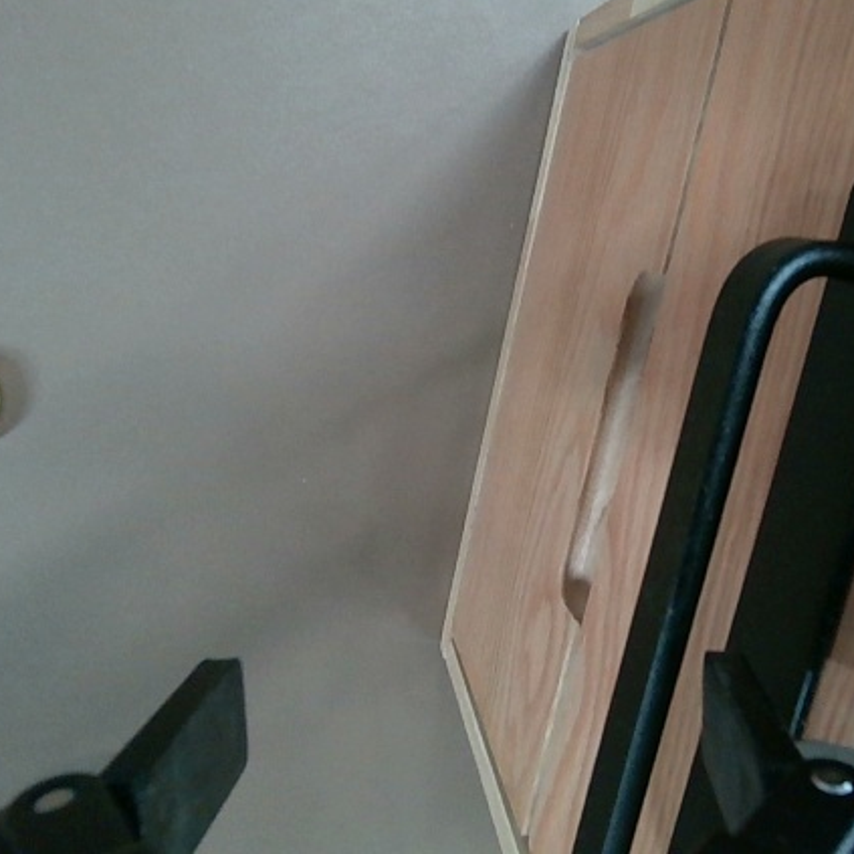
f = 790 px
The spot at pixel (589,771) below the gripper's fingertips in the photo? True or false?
True.

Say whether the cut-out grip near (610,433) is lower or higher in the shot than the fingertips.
Higher.

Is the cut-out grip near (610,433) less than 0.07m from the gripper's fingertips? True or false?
False.

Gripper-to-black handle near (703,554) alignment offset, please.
Right by 0.047m, up by 0.019m.

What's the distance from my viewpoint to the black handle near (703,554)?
Approximately 0.155m.

